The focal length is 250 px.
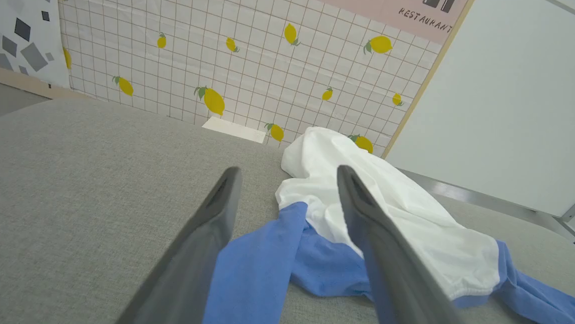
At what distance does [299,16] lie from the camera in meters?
0.732

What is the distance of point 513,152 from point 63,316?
1.508 m

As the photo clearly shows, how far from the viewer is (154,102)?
90.8 cm

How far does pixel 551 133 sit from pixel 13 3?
2.145 m

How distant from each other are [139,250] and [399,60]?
85.1 centimetres

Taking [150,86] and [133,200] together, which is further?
[150,86]

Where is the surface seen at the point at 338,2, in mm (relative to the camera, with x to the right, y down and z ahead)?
(149, -469, 709)

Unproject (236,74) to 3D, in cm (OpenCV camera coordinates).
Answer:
(-17.9, -30.2, 83.6)

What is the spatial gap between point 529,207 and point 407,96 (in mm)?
1037

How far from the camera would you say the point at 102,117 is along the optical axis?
35.6cm

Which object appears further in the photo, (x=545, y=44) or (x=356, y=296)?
(x=545, y=44)

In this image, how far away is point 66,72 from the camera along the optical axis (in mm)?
857

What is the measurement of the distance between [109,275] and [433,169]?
1.290 meters

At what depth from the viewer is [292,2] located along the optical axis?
0.714 m

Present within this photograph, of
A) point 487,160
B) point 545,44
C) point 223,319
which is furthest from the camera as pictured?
point 487,160

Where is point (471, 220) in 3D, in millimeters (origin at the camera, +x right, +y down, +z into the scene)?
(314, 100, 422)

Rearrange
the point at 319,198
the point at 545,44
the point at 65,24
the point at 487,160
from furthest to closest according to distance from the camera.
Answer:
the point at 487,160 > the point at 545,44 > the point at 65,24 > the point at 319,198

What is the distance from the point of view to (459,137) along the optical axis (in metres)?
1.081

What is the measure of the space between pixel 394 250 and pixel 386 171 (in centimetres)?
30.0

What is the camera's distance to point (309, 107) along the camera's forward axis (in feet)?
2.879

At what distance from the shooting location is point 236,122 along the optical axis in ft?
3.042

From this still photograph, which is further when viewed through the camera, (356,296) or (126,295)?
(356,296)

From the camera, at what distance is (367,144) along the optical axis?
0.924 metres
